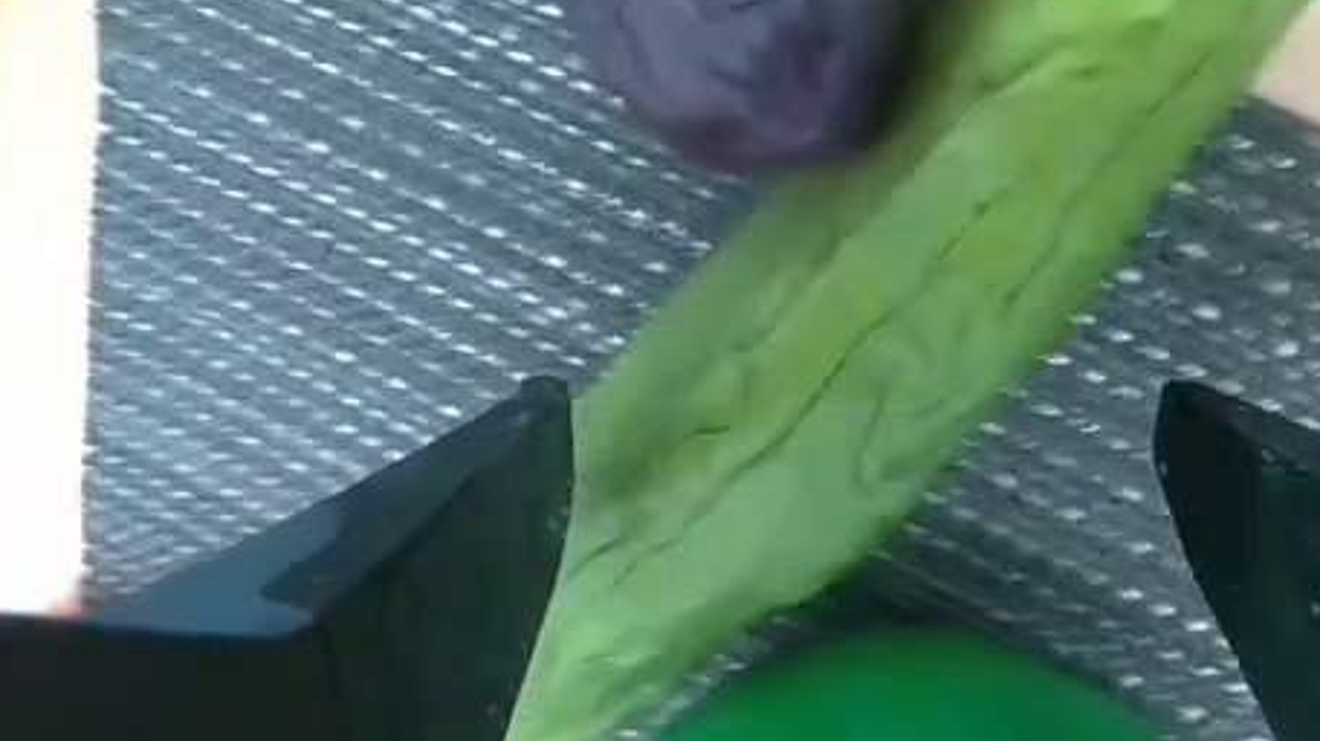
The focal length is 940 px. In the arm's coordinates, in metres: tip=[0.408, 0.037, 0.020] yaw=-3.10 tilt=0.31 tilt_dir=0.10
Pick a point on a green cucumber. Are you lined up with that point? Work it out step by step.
Green cucumber: at (783, 409)
Where the gripper would land: (882, 414)
Error right in the image ~ -0.009 m
Error up in the image ~ 0.003 m
Image right, in the arm's axes = (cos(yaw), sin(yaw)) = (cos(-3.10), sin(-3.10)) = (-0.999, -0.042)
Image up, in the arm's axes = (-sin(yaw), cos(yaw)) = (0.042, -0.999)
Move = error right * image right + error up * image up = -0.009 * (-0.999, -0.042) + 0.003 * (0.042, -0.999) = (0.009, -0.003) m
Target = tip + move = (0.408, 0.037) + (0.009, -0.003) = (0.417, 0.034) m
Length of the move = sqrt(0.009**2 + (-0.003)**2) = 0.009 m
Lined up (within 0.02 m)? 0.009 < 0.02, so yes
